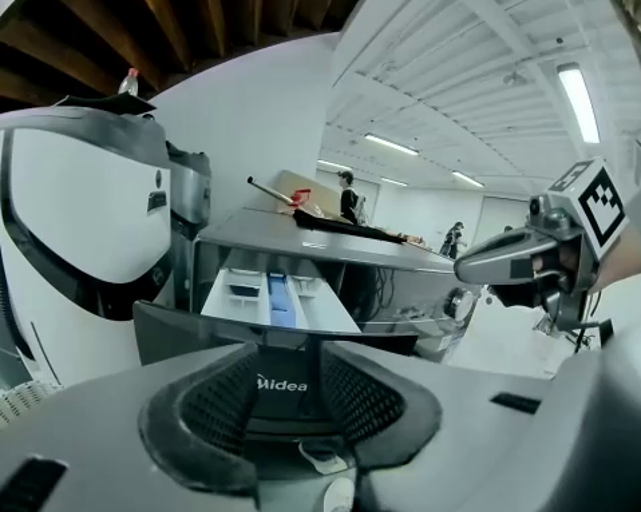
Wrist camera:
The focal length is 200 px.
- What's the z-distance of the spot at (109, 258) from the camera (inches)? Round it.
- 11 inches.
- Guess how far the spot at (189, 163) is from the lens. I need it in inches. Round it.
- 34 inches.
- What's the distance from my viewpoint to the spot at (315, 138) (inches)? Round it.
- 60 inches.
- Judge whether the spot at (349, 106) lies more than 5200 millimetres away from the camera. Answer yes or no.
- No.
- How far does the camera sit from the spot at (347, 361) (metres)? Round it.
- 0.09 metres.
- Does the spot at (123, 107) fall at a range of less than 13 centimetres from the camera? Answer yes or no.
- No.
